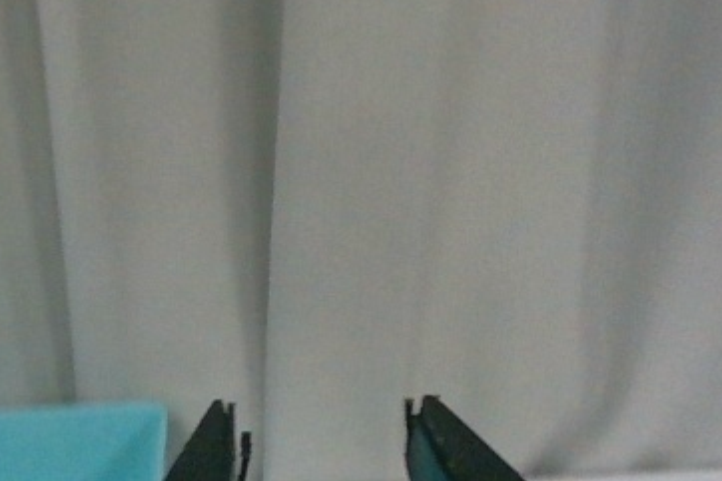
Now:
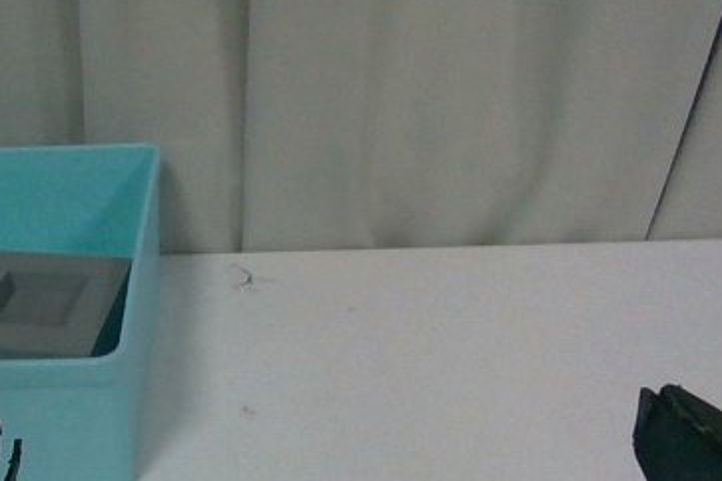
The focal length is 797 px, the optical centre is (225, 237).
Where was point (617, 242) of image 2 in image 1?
[699, 463]
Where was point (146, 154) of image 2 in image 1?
[150, 418]
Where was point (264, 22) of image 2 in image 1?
[287, 273]
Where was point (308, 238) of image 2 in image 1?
[340, 476]
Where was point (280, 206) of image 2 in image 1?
[308, 448]
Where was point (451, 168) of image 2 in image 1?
[507, 398]
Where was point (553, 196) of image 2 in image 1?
[626, 422]
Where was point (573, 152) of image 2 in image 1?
[651, 380]
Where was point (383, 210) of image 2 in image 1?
hidden
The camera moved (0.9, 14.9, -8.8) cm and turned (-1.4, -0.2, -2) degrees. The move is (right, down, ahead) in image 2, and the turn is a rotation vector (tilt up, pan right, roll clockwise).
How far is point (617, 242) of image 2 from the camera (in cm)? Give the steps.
In image 1: (699, 463)
Lens distortion: small
With the camera's turn undone = (699, 463) rotated by (1.4, 0.2, 2) degrees = (692, 459)
Disparity in y = 459 - 242 = 217 px
Pixels from centre = 459 - 237 = 222 px
Depth = (focal length * move down - pixels from centre * move ahead) / disparity = (797 * 14.9 - 222 * (-8.8)) / 217 = (11875.3 - (-1953.6)) / 217 = 13828.9 / 217 = 63.7 cm
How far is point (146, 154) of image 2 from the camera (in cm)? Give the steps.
In image 1: (150, 418)
Lens distortion: small
With the camera's turn undone = (150, 418) rotated by (1.4, 0.2, 2) degrees = (147, 395)
Disparity in y = 395 - 154 = 241 px
Pixels from centre = 395 - 237 = 158 px
Depth = (focal length * move down - pixels from centre * move ahead) / disparity = (797 * 14.9 - 158 * (-8.8)) / 241 = (11875.3 - (-1390.4)) / 241 = 13265.7 / 241 = 55.0 cm
